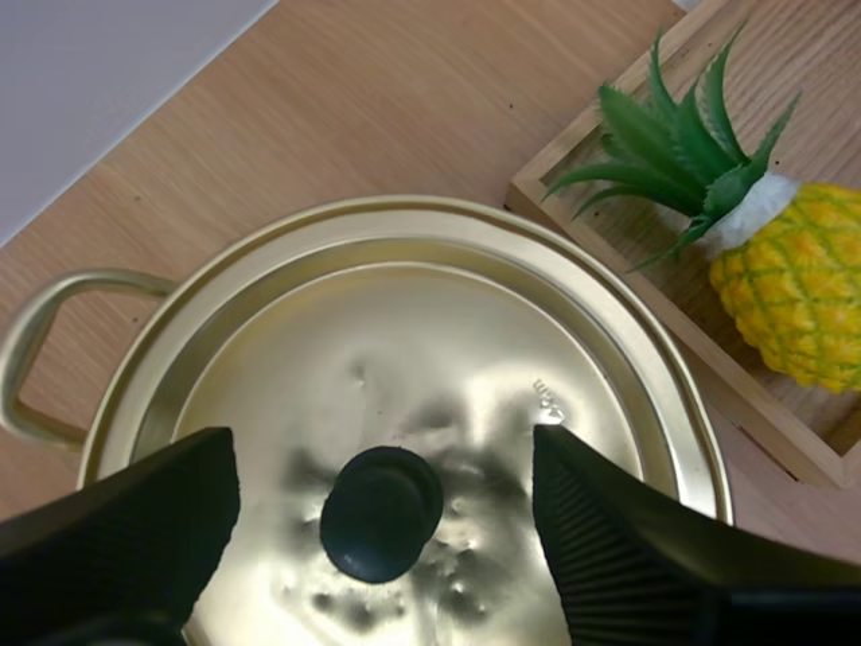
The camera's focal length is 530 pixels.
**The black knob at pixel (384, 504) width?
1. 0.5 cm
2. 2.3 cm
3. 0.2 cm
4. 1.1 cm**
2

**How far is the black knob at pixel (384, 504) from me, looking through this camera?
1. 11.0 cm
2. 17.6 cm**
1

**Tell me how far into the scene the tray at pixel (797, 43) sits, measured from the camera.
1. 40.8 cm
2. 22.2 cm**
2

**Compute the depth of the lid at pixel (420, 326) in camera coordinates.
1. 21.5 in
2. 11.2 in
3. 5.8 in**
3

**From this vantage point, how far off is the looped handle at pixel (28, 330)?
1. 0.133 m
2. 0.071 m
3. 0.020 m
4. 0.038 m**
1

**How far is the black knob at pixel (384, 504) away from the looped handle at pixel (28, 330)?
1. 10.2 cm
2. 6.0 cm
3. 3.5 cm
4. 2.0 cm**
1

